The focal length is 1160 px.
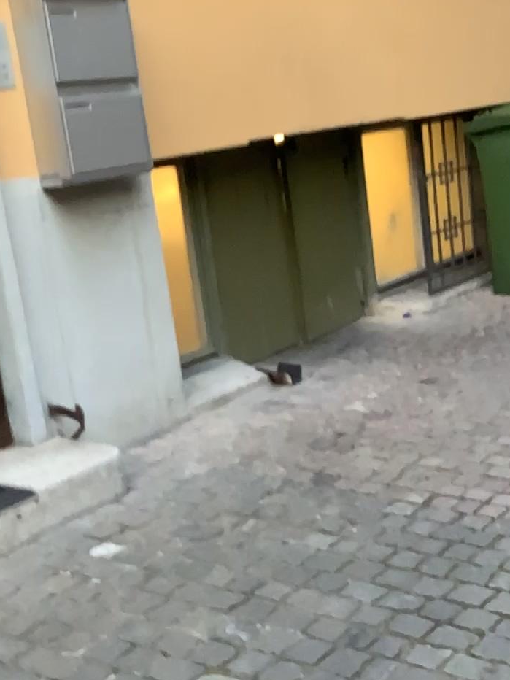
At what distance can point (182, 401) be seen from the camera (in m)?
4.94

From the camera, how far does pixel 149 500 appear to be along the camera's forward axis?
3.89 metres

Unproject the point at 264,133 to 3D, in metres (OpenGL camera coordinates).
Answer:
(0.04, 0.88, -4.98)

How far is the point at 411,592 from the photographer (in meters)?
3.07

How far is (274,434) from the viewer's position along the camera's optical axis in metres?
4.47

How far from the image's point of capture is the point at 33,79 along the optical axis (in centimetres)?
405

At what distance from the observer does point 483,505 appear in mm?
3614

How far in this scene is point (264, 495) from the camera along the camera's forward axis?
152 inches

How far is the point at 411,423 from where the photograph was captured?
4.47 metres

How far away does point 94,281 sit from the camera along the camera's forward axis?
4325mm
